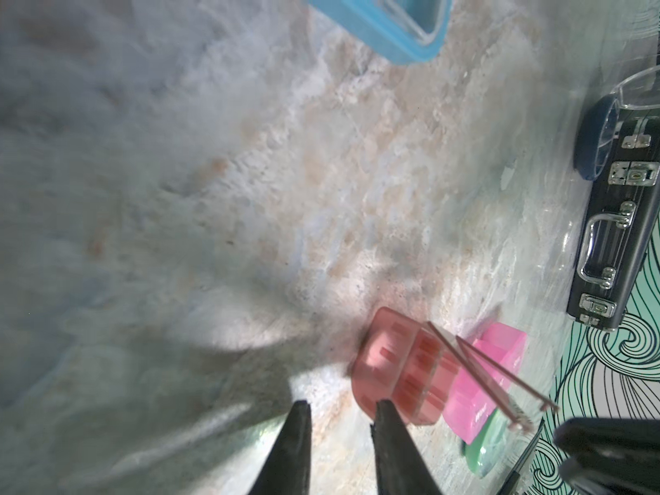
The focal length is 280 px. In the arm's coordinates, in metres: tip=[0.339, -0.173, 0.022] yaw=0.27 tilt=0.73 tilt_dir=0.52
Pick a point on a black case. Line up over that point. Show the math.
Black case: at (651, 138)
Spot straight below the gripper: (315, 381)
Gap right in the image ≈ 0.428 m
Gap up in the image ≈ 0.096 m
Image right, in the arm's axes = (cos(yaw), sin(yaw)) = (cos(0.27), sin(0.27)) = (0.964, 0.267)
Image up, in the arm's axes = (-sin(yaw), cos(yaw)) = (-0.267, 0.964)
Move = gap right * image right + gap up * image up = 0.428 * (0.964, 0.267) + 0.096 * (-0.267, 0.964) = (0.387, 0.207) m
Goal = tip + move = (0.339, -0.173) + (0.387, 0.207) = (0.726, 0.034) m
Length of the move = sqrt(0.387^2 + 0.207^2) = 0.439 m
Already lined up (within 0.02 m)? 0.439 >= 0.02, so no
